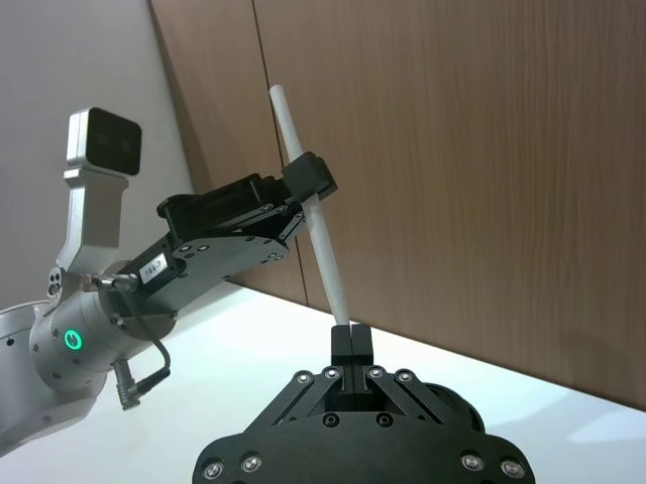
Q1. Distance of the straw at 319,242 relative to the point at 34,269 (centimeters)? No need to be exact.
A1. 80 centimeters

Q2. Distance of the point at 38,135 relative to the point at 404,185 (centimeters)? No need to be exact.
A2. 69 centimeters

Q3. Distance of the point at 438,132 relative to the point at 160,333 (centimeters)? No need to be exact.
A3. 37 centimeters

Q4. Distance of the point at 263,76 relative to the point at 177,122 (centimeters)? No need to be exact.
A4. 35 centimeters

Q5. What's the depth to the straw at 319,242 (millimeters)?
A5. 193 millimeters

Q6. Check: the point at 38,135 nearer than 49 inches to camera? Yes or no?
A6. yes

